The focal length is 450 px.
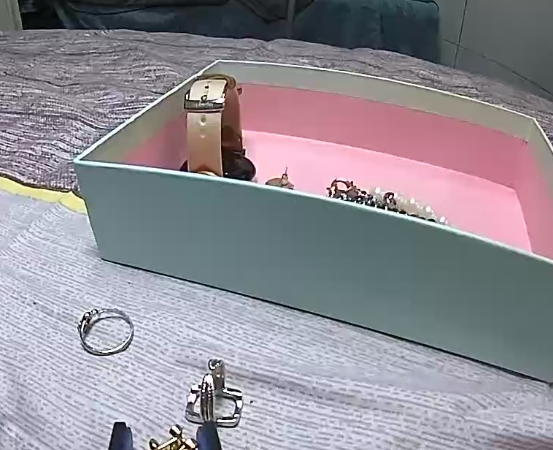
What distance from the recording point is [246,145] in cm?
28.0

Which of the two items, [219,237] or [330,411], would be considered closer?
[330,411]

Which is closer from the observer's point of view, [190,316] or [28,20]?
[190,316]

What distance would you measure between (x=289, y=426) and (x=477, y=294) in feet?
0.245

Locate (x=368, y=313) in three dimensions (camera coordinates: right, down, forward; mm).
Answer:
(34, 30, 157)

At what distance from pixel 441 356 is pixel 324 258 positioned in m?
0.057

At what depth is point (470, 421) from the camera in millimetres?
122

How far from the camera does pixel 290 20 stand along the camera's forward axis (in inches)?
36.38

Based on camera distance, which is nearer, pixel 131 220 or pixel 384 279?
pixel 384 279

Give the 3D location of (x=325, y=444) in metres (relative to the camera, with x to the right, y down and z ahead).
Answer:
(0.017, 0.062, 0.119)

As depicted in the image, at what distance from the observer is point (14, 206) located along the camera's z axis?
0.729ft

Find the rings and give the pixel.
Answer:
[86,326]

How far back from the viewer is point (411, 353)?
0.152 meters

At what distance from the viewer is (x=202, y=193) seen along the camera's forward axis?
152 mm

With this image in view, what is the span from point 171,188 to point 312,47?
0.419 metres

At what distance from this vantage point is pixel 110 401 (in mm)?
126

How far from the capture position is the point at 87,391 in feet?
0.421

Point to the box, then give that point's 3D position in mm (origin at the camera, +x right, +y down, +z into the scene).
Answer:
(346,268), at (24, 14, 150)

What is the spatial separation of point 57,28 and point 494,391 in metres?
1.958
